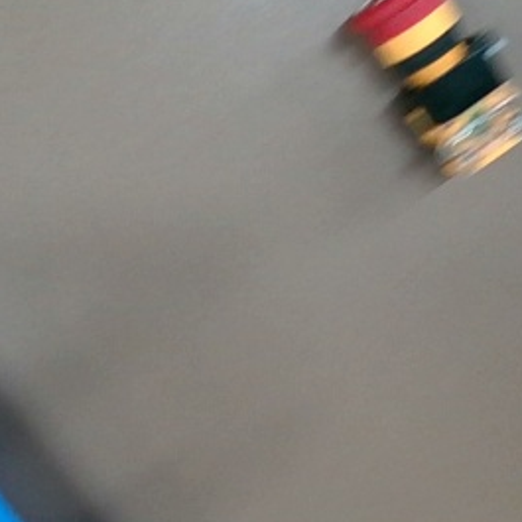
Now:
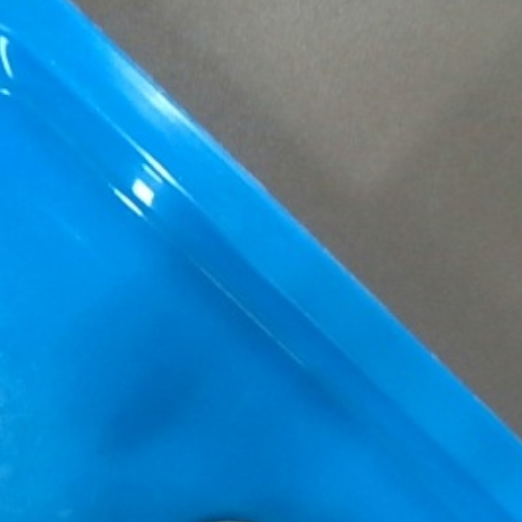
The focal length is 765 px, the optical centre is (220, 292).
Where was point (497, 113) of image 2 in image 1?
[157, 444]
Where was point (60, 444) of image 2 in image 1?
out of view
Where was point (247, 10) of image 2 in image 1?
[17, 363]
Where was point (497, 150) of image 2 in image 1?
[153, 464]
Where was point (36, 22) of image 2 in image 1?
out of view
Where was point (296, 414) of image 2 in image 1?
out of view
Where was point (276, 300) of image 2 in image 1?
out of view
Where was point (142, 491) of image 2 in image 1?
out of view
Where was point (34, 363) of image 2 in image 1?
out of view
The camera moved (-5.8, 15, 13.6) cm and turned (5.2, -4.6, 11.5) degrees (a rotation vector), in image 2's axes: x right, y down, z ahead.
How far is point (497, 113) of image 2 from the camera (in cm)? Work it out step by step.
Same point in image 1: (157, 444)
Lens distortion: small
Corrected for the turn = (157, 444) rotated by (-5.2, 4.6, -11.5) degrees = (257, 521)
Parallax in y = 521 − 113 = 408 px
Pixels from centre = 521 − 292 = 229 px
Depth = (focal length × move down − pixels from centre × move ahead) ÷ parallax = (765 × 15 − 229 × 13.6) ÷ 408 = (11475 − 3114.4) ÷ 408 = 8360.6 ÷ 408 = 20.5 cm
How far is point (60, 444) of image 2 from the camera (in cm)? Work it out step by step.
Same point in image 1: out of view, so can't triangulate
Depth ≈ 20.9 cm
